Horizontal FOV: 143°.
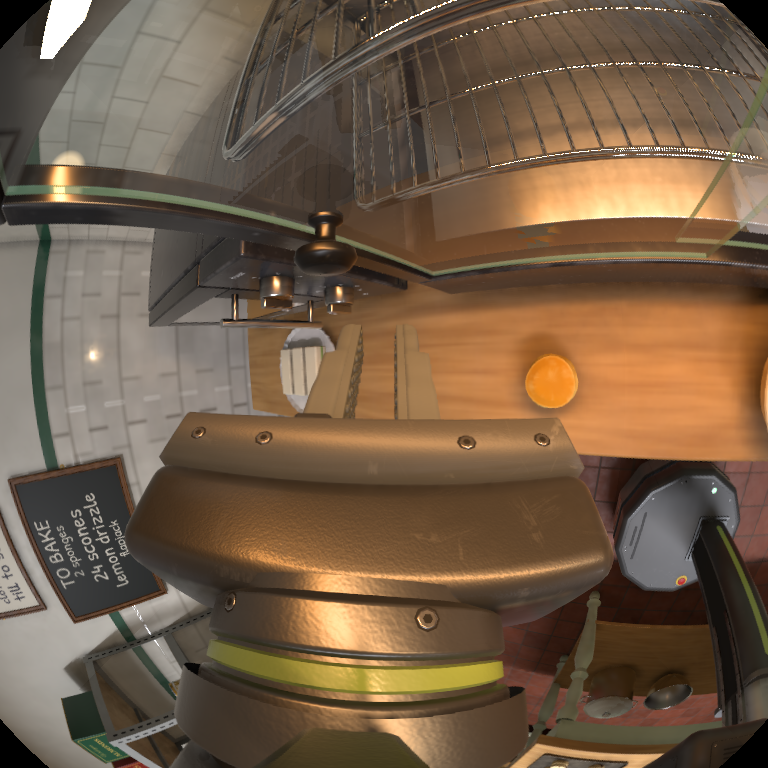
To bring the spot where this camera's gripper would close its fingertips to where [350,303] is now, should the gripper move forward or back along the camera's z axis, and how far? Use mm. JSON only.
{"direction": "forward", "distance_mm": 219}

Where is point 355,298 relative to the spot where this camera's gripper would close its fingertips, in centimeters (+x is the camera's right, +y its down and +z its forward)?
(-4.2, -11.0, 30.2)

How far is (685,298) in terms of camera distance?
0.702ft

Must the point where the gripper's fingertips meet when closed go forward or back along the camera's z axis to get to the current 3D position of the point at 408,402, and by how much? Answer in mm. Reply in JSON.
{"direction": "back", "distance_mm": 59}

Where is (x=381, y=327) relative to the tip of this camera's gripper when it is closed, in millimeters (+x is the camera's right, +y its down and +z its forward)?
(-1, -65, 310)

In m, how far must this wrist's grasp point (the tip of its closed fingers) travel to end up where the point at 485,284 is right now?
0.213

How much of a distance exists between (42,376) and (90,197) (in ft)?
3.492

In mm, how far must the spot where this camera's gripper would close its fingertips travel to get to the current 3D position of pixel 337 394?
62

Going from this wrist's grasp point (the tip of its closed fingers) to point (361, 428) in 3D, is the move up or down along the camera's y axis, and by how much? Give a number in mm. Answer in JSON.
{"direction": "down", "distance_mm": 34}

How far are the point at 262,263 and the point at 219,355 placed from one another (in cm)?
101.0

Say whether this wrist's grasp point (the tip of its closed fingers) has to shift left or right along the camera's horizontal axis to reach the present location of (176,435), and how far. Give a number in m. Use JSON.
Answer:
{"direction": "left", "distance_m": 0.056}

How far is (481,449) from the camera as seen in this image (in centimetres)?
7.0

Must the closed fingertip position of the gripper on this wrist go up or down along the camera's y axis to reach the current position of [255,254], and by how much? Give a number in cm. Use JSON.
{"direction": "up", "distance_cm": 8.7}

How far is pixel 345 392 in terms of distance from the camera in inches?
4.32

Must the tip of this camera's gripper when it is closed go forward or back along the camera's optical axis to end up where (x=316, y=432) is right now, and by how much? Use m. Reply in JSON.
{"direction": "back", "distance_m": 0.087}

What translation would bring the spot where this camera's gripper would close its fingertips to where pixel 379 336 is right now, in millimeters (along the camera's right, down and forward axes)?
(-4, -51, 314)

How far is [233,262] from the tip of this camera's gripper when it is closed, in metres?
0.168

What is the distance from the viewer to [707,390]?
0.678 ft

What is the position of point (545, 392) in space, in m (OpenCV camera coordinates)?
(0.174, 0.009, 0.300)

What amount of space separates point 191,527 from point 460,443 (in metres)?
0.064
